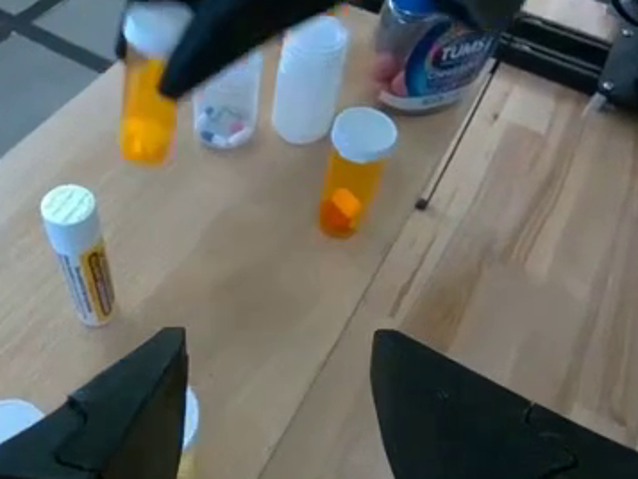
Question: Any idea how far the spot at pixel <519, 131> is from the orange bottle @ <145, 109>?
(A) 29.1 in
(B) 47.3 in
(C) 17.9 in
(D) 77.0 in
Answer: C

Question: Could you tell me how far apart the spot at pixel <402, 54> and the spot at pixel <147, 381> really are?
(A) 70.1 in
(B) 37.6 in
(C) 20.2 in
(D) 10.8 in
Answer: D

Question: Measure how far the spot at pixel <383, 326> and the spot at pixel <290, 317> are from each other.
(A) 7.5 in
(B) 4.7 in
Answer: A

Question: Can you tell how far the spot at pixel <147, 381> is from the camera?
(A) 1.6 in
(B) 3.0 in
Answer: B

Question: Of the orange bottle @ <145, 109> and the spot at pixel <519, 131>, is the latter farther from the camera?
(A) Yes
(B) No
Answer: A

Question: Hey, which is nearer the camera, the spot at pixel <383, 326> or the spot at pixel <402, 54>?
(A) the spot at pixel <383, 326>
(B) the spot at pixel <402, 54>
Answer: B

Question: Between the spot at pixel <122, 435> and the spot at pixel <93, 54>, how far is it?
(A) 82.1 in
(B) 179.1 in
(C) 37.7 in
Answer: A

